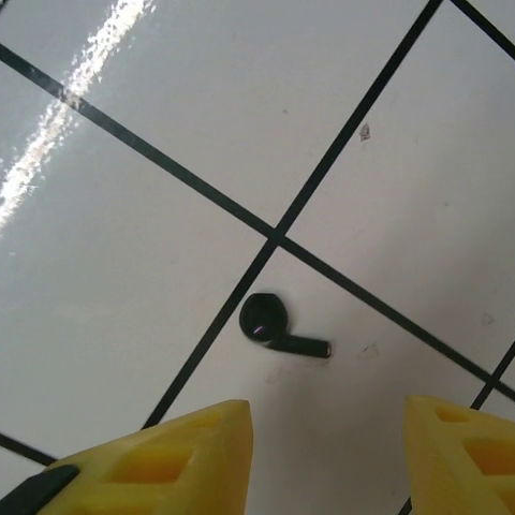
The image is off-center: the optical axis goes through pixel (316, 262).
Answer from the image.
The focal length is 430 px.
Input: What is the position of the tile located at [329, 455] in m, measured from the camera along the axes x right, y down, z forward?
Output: (0.005, 0.070, 0.153)
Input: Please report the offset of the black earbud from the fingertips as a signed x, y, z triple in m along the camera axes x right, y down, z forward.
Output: (-0.019, -0.018, 0.043)
